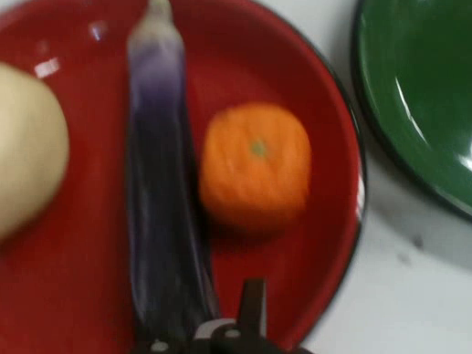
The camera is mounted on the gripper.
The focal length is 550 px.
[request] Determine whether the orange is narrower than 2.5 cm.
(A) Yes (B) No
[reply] (B)
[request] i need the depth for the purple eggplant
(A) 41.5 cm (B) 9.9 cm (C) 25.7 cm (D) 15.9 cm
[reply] (C)
